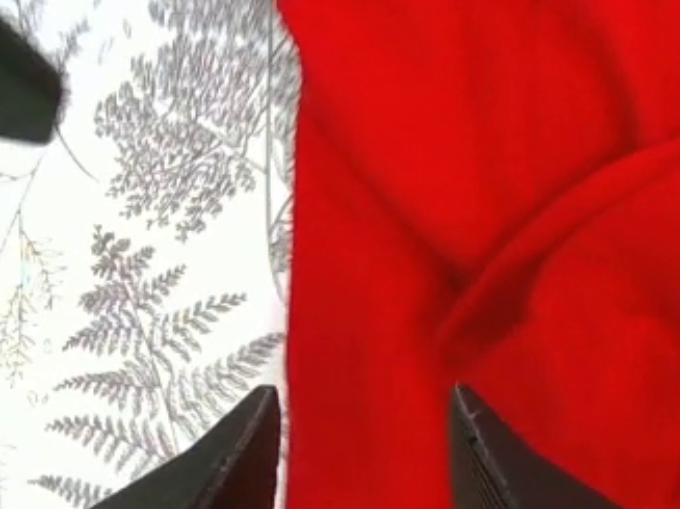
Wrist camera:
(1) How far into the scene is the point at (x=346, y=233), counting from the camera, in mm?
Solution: about 221 mm
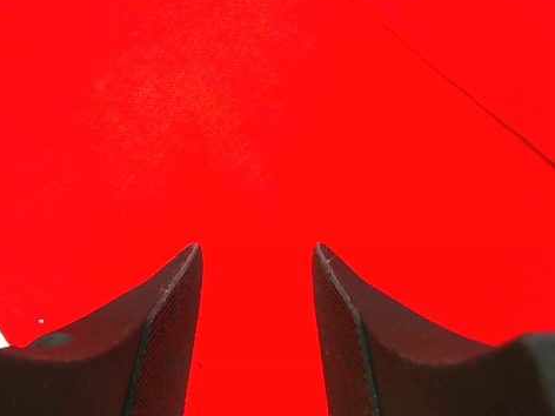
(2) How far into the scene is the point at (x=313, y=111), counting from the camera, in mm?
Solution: about 209 mm
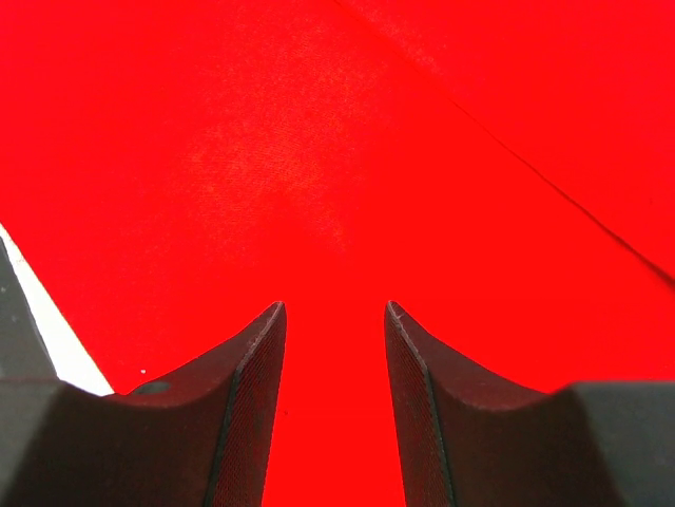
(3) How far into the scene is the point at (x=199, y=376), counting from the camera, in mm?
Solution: about 82 mm
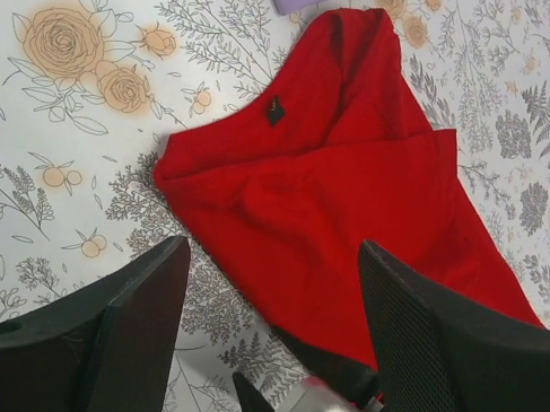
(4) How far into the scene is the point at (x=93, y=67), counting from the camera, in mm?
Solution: about 260 mm
